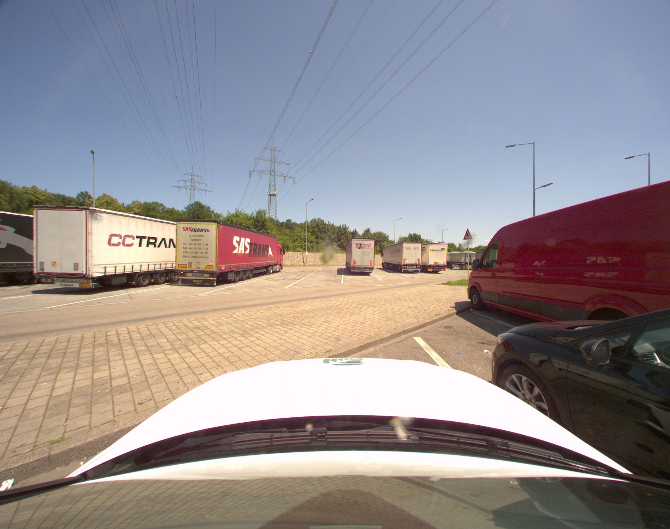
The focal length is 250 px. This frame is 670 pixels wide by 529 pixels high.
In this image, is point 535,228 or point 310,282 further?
point 310,282

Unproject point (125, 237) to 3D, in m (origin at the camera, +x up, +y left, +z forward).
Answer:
(1.33, 11.33, 13.27)

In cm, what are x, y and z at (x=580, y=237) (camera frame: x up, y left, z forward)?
(42, -407, 423)

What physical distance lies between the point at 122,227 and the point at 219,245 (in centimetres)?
465

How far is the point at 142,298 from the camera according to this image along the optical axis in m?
11.2

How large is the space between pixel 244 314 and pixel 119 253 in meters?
11.0

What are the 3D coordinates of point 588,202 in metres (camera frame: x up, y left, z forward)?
(1.01, -4.17, 4.19)

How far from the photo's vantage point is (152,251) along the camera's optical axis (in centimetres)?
1515

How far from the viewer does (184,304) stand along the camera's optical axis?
30.9 feet

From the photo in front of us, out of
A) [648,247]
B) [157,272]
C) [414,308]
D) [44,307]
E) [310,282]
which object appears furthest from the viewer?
[310,282]

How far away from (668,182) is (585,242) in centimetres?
122

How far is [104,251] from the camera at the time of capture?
1214cm

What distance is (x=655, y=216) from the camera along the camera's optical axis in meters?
3.22

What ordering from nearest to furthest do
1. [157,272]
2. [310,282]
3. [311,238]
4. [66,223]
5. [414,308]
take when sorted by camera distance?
[414,308] → [66,223] → [157,272] → [310,282] → [311,238]

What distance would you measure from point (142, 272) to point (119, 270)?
154 centimetres

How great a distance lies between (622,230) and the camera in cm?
359

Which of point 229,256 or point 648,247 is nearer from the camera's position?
point 648,247

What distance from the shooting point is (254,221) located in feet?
147

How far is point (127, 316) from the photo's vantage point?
23.9ft

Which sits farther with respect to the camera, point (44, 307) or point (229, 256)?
point (229, 256)

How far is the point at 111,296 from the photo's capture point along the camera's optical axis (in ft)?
37.6

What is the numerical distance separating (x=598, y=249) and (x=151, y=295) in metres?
15.5

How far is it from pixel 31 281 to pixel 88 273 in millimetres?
7504
